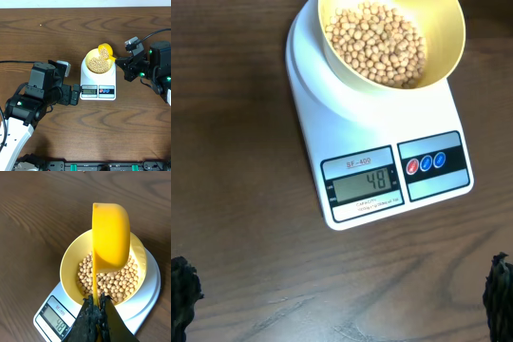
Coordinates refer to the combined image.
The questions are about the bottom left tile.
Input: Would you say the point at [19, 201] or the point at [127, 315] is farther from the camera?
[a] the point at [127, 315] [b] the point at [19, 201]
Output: [b] the point at [19, 201]
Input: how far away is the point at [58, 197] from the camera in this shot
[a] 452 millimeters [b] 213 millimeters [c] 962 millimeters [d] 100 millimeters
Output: [a] 452 millimeters
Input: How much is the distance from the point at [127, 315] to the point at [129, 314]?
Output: 3 millimeters.
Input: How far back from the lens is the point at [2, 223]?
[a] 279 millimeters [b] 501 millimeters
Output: [b] 501 millimeters
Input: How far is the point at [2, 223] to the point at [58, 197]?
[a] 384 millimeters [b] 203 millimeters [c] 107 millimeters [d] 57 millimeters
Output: [b] 203 millimeters
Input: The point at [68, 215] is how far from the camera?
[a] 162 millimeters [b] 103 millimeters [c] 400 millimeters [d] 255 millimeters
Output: [c] 400 millimeters
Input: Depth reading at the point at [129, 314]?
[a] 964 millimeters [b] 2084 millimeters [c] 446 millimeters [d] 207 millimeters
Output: [d] 207 millimeters
